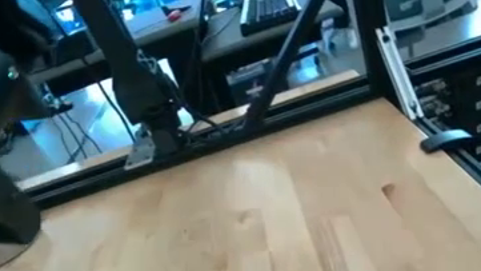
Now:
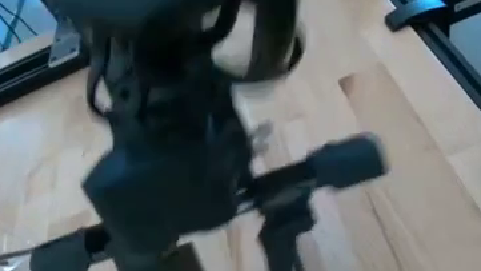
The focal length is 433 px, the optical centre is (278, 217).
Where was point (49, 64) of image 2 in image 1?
[125, 167]
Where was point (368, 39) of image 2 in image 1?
[405, 158]
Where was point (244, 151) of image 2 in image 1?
moved
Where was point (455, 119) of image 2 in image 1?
out of view
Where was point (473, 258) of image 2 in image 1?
out of view
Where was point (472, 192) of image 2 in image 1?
out of view
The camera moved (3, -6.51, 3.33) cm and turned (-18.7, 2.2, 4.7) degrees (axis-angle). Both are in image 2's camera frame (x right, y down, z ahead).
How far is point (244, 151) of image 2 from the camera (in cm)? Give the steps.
In image 1: it moved, so can't triangulate
Depth ≈ 18.9 cm
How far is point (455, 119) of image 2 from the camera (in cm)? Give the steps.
In image 1: out of view, so can't triangulate
Depth ≈ 35.5 cm
